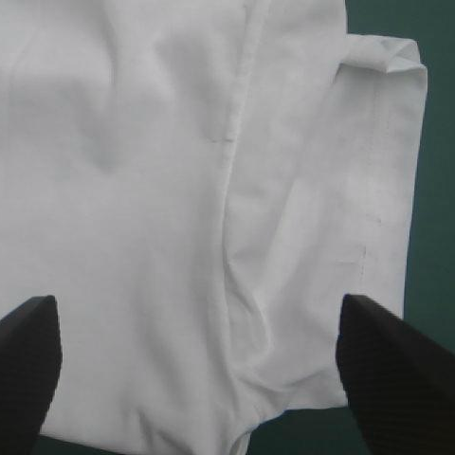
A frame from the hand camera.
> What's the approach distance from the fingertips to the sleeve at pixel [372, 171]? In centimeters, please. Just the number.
10.8
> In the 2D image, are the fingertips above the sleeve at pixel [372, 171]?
no
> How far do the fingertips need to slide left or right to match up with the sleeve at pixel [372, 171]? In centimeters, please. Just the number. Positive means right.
+8.3
